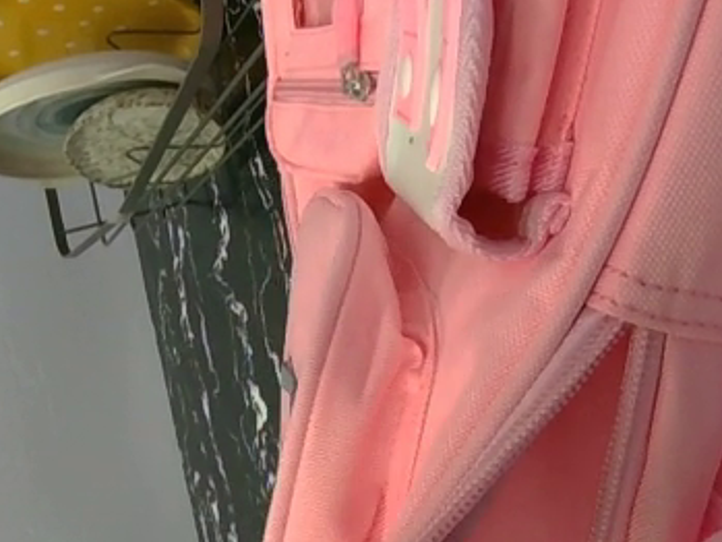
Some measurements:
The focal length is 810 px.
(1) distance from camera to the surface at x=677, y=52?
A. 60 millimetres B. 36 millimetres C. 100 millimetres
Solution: C.
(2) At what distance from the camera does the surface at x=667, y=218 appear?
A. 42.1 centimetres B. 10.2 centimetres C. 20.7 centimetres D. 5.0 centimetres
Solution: B.
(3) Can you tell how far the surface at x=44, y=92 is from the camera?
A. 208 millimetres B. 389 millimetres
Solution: B.
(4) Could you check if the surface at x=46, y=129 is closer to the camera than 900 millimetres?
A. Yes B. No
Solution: A.
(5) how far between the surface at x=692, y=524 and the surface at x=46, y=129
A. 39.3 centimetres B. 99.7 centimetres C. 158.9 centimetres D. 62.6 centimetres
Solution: A.
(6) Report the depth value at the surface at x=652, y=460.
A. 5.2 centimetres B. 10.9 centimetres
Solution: B.
